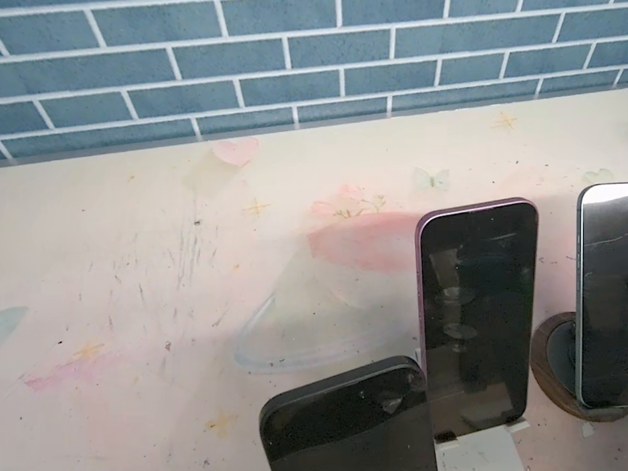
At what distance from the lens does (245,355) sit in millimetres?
386

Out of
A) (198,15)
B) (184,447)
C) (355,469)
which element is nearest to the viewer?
(355,469)

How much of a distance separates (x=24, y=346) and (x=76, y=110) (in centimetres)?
27.2

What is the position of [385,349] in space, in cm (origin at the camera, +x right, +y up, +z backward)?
(6.3, -9.2, -37.2)

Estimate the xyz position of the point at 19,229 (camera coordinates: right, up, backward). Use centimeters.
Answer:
(-28.5, 0.2, -50.7)

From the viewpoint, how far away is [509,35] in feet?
1.768

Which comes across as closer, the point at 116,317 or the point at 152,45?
the point at 116,317

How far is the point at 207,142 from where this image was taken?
563 mm

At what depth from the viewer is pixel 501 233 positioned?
23.6cm

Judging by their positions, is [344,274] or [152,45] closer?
[344,274]

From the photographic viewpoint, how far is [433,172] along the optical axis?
49.8 cm

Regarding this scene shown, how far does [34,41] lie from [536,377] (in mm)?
570

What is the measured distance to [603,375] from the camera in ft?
0.915

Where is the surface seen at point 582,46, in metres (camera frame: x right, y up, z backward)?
(0.351, 0.230, -0.554)

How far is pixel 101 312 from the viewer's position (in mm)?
432

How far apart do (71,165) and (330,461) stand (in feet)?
1.595

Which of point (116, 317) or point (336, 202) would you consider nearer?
point (116, 317)

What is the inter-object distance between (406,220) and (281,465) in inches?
12.36

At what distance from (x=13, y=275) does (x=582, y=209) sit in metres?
0.495

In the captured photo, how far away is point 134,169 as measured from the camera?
0.546 m

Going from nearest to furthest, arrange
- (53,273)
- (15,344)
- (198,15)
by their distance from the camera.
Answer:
(15,344) < (53,273) < (198,15)

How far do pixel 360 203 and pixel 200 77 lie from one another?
23.6 centimetres

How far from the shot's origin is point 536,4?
51.5 centimetres
